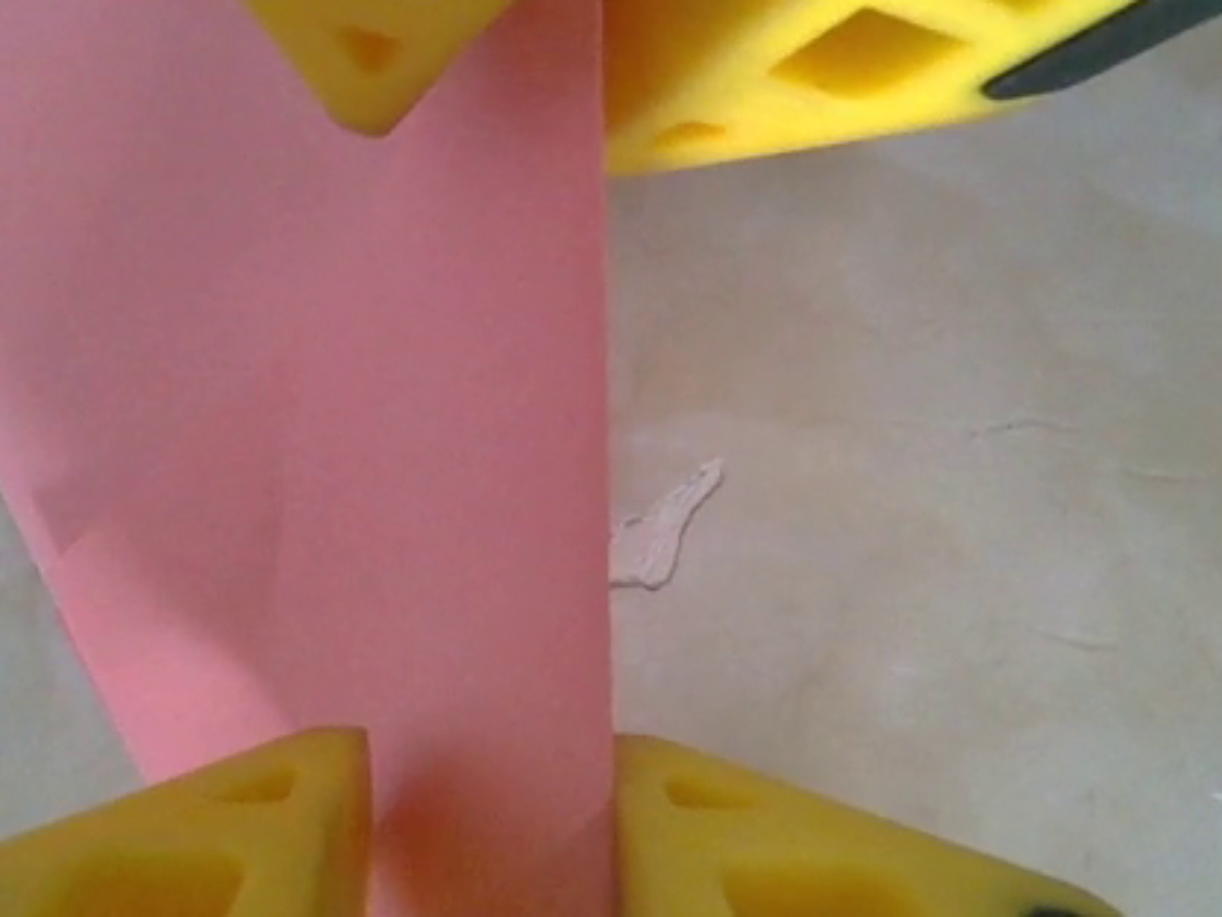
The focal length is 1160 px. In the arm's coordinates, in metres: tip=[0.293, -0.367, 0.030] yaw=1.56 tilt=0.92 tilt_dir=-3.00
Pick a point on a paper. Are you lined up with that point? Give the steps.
Paper: at (251, 577)
Where the gripper would land, going straight down: (481, 790)
Offset right in the image ≈ -0.026 m
Offset up in the image ≈ 0.023 m
Image right, in the arm's axes = (cos(yaw), sin(yaw)) = (cos(1.56), sin(1.56)) = (0.011, 1.000)
Image up, in the arm's axes = (-sin(yaw), cos(yaw)) = (-1.000, 0.011)
Move = offset right × image right + offset up × image up = -0.026 × (0.011, 1.000) + 0.023 × (-1.000, 0.011) = (-0.023, -0.026) m
New position = tip + move = (0.293, -0.367) + (-0.023, -0.026) = (0.270, -0.393) m
Distance to move = √((-0.023)² + (-0.026)²) = 0.035 m
Lined up (within 0.02 m)? 0.035 ≥ 0.02, so no
